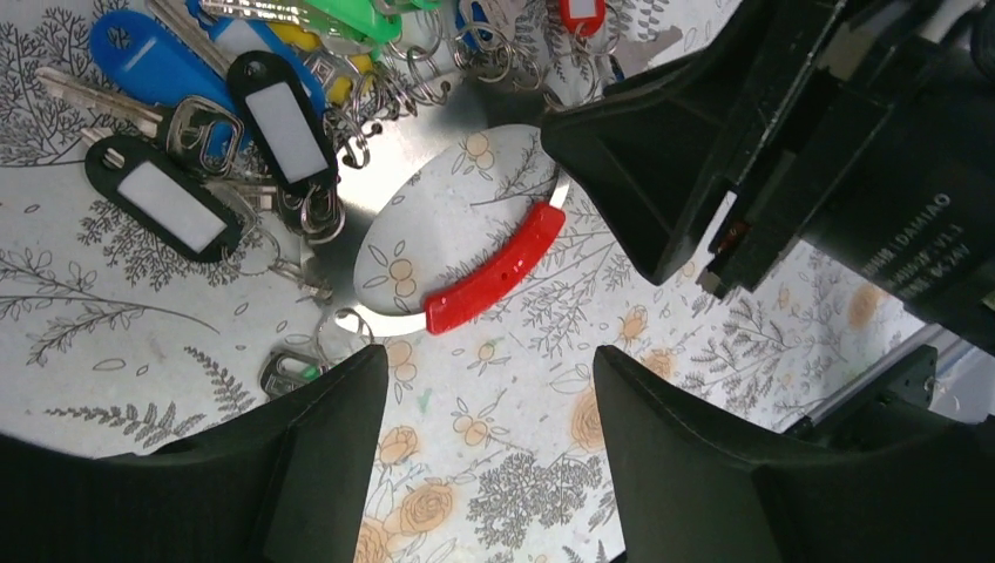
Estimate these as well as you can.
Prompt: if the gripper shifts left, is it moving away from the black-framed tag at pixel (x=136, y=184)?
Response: no

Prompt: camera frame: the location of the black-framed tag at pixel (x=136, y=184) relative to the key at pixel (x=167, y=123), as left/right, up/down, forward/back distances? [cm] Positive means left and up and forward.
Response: 1.0, -1.9, 0.0

